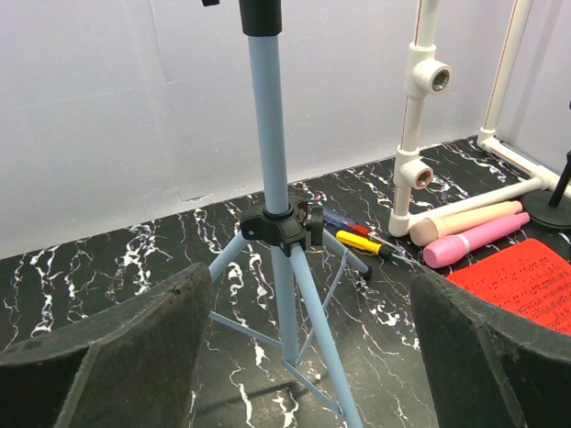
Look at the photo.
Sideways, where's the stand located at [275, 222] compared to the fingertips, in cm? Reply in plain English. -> 3.0 cm to the left or so.
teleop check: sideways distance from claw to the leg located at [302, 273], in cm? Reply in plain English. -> Estimate: 0.9 cm to the left.
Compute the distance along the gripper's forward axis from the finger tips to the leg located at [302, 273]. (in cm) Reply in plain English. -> Estimated 9.7 cm.
